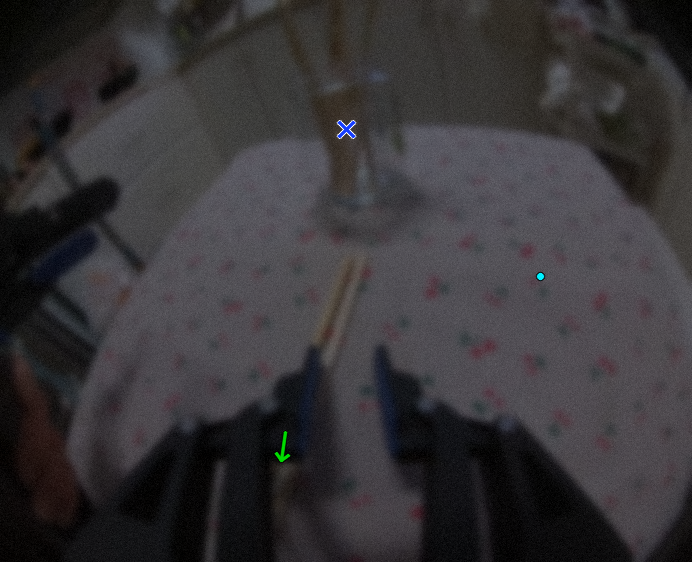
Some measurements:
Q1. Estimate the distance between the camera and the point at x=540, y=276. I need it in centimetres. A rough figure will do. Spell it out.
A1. Thirteen centimetres.

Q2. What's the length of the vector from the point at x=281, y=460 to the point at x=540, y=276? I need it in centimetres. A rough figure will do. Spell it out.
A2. Sixteen centimetres.

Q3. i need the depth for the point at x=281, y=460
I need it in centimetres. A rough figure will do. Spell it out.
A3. Seven centimetres.

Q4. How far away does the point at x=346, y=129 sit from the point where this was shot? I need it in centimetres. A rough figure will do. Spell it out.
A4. Fifteen centimetres.

